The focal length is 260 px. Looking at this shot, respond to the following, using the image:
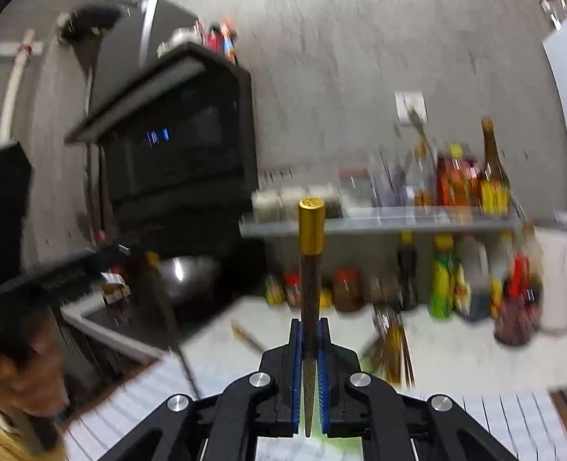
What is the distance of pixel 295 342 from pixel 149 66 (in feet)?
2.784

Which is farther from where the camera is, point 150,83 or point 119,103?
point 119,103

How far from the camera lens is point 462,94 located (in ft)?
1.905

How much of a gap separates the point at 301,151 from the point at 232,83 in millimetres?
342

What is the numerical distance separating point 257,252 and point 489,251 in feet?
2.444

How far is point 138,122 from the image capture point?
99.4 centimetres

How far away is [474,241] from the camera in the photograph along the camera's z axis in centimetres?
58.1

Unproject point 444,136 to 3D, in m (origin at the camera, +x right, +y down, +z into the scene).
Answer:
(0.455, -0.291, 0.634)

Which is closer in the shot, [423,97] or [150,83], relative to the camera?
[423,97]

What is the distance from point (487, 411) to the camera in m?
0.267

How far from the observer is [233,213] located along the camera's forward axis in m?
0.918

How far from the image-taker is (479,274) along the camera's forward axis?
0.556 m

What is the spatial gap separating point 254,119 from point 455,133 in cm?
65.2

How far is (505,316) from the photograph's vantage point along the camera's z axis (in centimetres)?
42.6

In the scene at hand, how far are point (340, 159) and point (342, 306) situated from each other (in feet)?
1.465

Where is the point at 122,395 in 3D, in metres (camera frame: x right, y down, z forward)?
(-0.382, 0.355, 0.433)

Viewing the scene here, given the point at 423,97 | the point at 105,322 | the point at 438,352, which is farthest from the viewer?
the point at 105,322

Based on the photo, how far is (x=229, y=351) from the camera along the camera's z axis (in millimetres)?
629

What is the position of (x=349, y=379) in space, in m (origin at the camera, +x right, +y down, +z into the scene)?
(0.020, 0.045, 0.070)

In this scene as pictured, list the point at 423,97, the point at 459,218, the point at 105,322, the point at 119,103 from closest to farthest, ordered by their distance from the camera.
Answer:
the point at 459,218
the point at 423,97
the point at 119,103
the point at 105,322

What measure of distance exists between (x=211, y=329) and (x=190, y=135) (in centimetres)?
68.2

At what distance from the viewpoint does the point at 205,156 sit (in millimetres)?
893

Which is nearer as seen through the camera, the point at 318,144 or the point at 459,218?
the point at 459,218
